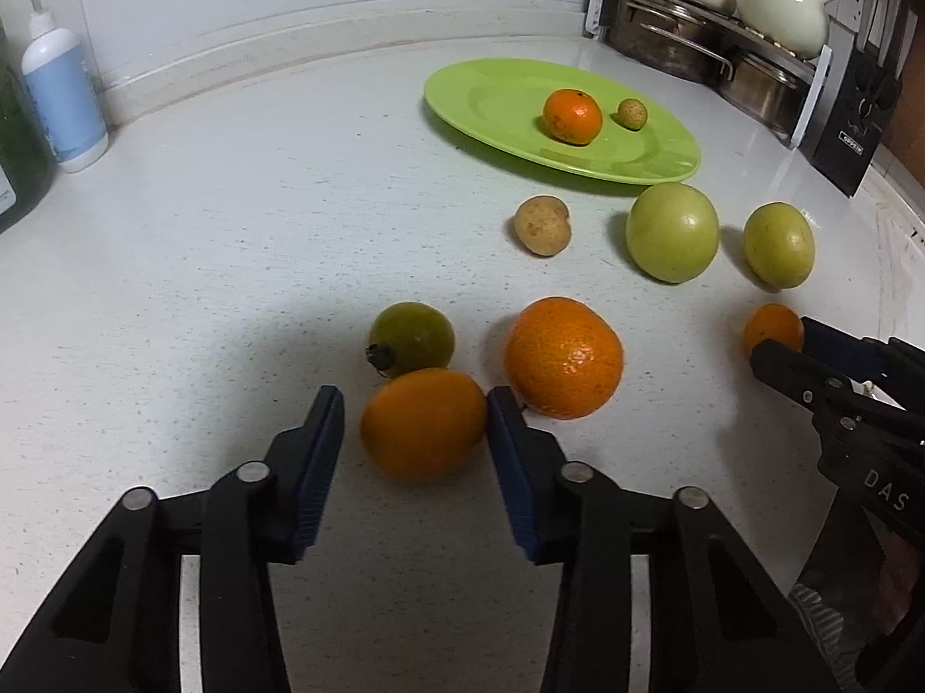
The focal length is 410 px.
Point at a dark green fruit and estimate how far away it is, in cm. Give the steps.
Position in the image: (414, 338)
Edge pixels: (367, 346), (452, 328)
Apparent span = sqrt((452 - 367)**2 + (346 - 328)**2) = 87 px
True span ~ 2.9 cm
Distance from the camera = focal length * true span / apparent span = 410 * 2.9 / 87 = 13.7 cm
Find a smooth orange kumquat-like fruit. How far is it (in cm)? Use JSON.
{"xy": [422, 424], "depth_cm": 10.1}
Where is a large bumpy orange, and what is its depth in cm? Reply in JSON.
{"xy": [564, 357], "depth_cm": 11.1}
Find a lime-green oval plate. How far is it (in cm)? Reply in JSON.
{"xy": [507, 107], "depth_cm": 29.0}
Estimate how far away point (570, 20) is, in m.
0.53
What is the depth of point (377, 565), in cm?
10.0
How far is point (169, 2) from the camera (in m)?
0.27
